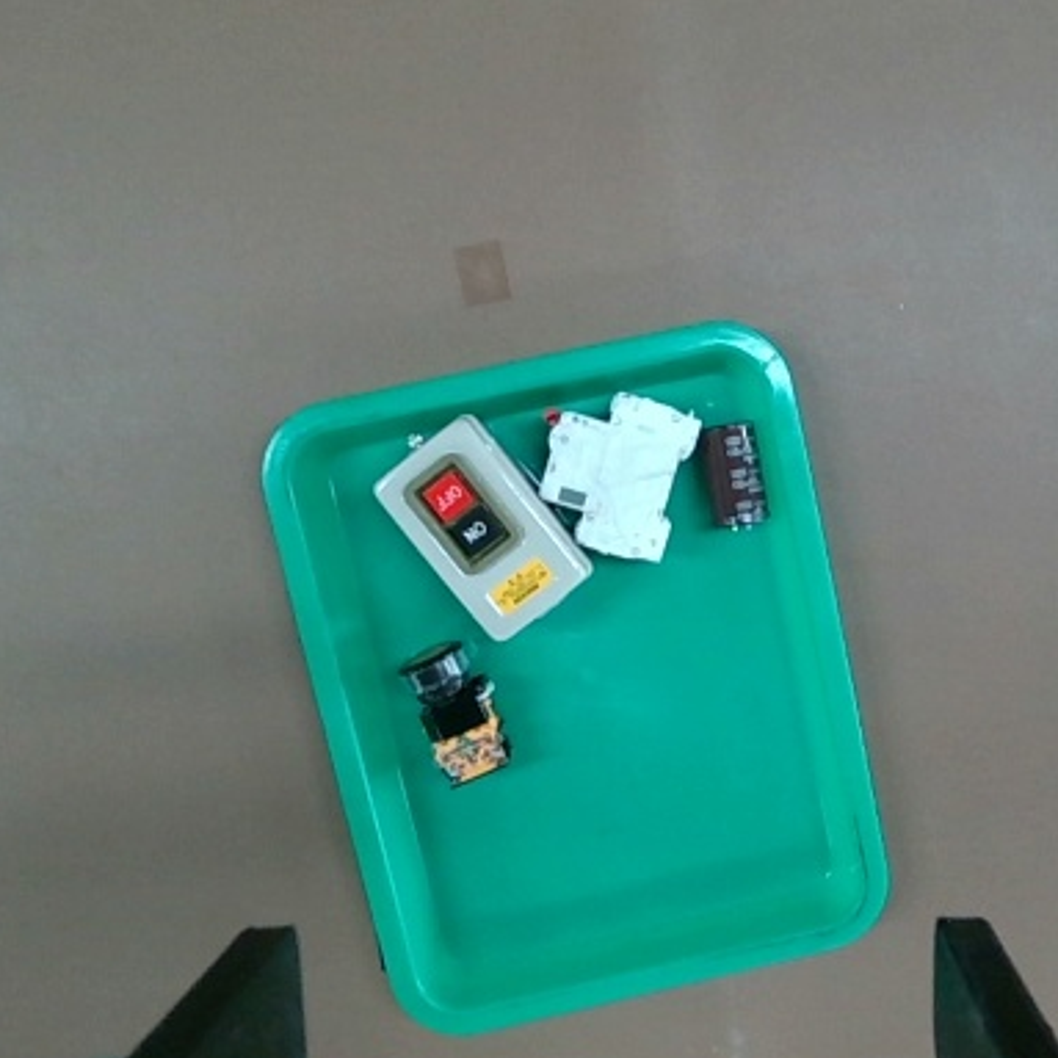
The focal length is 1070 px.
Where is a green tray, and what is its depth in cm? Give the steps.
Location: (678, 821)
Opposite edges: (512, 363), (644, 990)
Span in pixels = √((644 - 512)² + (990 - 363)²) = 641 px
Actual span ≈ 32.9 cm
Distance = focal length × actual span / span in pixels = 1070 × 32.9 / 641 = 54.9 cm
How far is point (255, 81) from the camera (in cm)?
52.0
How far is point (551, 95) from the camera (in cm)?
53.1
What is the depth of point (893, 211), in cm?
55.0
